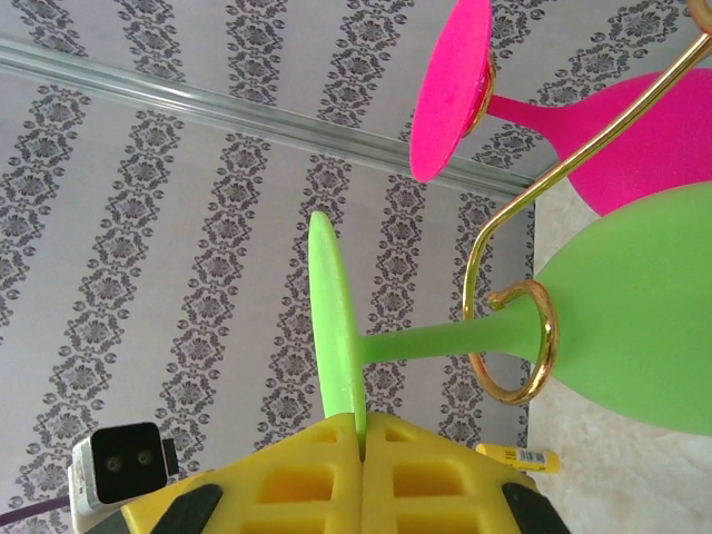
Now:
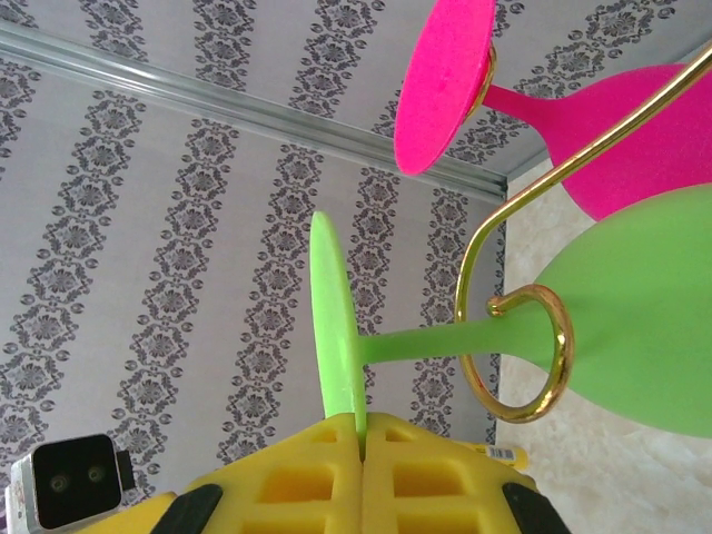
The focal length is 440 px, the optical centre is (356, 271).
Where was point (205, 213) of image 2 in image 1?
[239, 222]
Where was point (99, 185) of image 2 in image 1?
[142, 198]
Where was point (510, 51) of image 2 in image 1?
[532, 56]
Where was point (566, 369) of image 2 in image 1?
[552, 354]
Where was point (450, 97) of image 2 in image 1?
[455, 111]
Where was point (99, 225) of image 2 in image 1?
[142, 236]
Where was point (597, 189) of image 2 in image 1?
[605, 191]
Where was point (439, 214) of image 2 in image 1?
[467, 218]
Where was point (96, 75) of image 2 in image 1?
[139, 96]
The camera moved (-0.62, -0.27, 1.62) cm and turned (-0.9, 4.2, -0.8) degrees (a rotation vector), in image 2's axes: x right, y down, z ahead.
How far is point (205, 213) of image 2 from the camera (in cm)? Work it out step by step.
Same point in image 1: (239, 222)
Lens distortion: small
Without the rotation = (239, 222) rotated by (0.9, -4.2, 0.8) degrees = (204, 212)
Shift in x = 204 - 205 = -1 px, too small to triangulate
Estimated depth ≈ 62.9 cm
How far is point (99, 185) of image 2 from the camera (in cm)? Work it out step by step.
Same point in image 1: (142, 198)
Lens distortion: small
Without the rotation = (142, 198) rotated by (0.9, -4.2, 0.8) degrees = (101, 184)
Shift in x = 101 - 99 = 2 px, too small to triangulate
Estimated depth ≈ 59.1 cm
